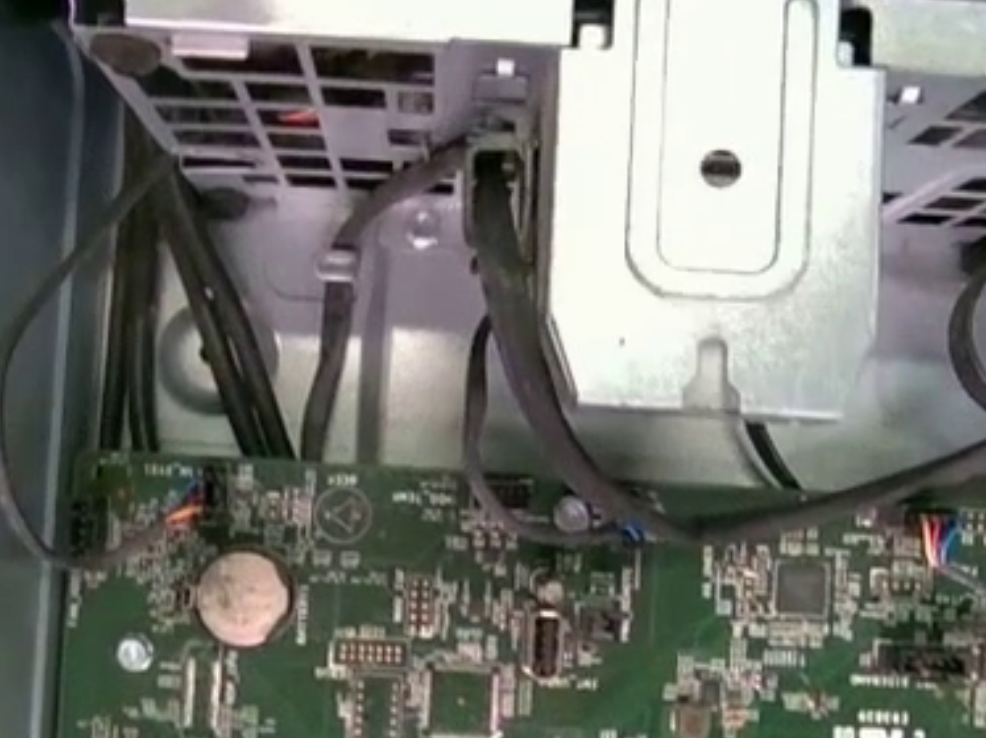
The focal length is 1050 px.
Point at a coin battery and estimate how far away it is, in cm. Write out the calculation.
Position in the image: (243, 594)
Edges: (208, 632), (280, 559)
Span in pixels = √((280 − 208)² + (632 − 559)²) = 103 px
Real span ≈ 2.2 cm
Depth = focal length × real span / span in pixels = 1050 × 2.2 / 103 = 22.4 cm
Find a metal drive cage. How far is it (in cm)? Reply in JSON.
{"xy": [718, 125], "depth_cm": 15.2}
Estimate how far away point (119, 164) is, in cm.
23.5
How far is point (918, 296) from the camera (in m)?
0.248
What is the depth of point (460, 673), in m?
0.230
